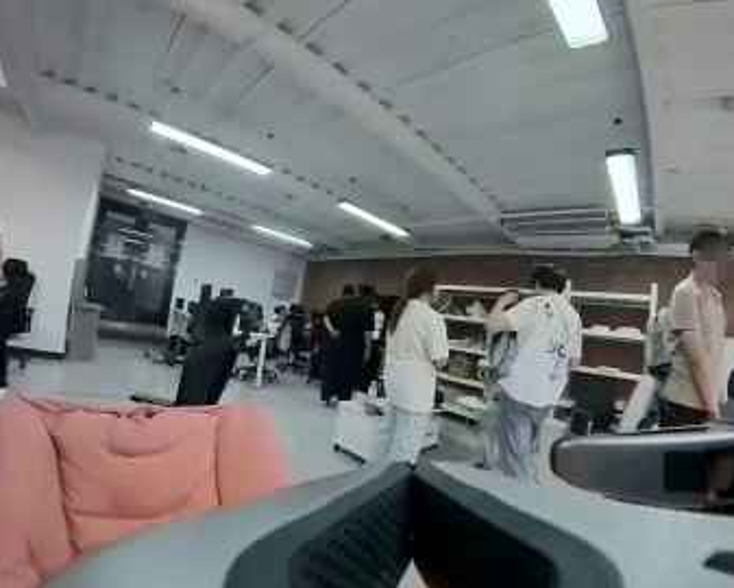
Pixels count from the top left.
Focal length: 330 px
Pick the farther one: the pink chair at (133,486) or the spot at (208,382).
the spot at (208,382)
